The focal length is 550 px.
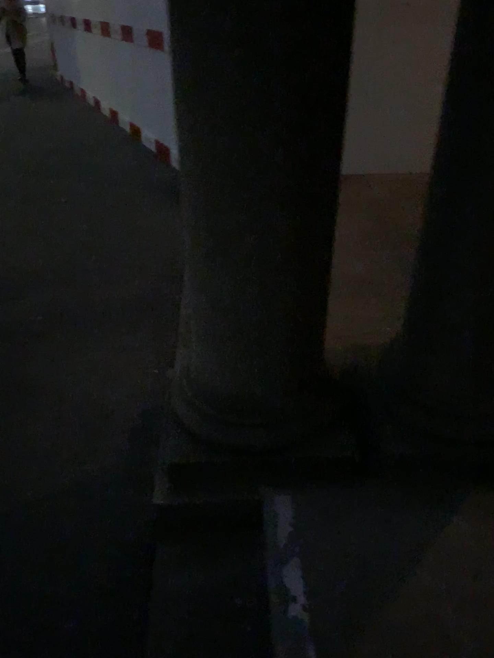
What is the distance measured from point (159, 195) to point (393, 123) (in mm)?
1939

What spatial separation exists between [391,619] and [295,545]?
0.29 m

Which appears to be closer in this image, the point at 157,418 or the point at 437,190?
the point at 437,190

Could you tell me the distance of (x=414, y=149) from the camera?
398 centimetres

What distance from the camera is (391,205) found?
352 cm

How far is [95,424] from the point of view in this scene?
7.06ft

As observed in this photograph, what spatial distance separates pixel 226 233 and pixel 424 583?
3.32 feet

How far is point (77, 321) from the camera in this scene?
2.84 meters

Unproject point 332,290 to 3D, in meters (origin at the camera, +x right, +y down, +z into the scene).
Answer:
(0.42, -0.15, 2.63)

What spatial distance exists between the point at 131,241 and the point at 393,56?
2159 millimetres

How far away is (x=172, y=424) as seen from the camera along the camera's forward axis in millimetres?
1715

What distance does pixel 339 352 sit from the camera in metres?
2.06

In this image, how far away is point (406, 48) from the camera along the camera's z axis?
12.0ft

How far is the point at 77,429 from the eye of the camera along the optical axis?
83.9 inches

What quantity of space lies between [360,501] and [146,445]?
83 cm

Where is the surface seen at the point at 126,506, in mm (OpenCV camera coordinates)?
(-395, 608, 1795)

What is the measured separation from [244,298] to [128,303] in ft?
5.55

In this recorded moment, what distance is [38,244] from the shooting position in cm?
371

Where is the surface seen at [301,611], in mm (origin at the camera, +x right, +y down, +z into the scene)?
(134, 704, 1322)
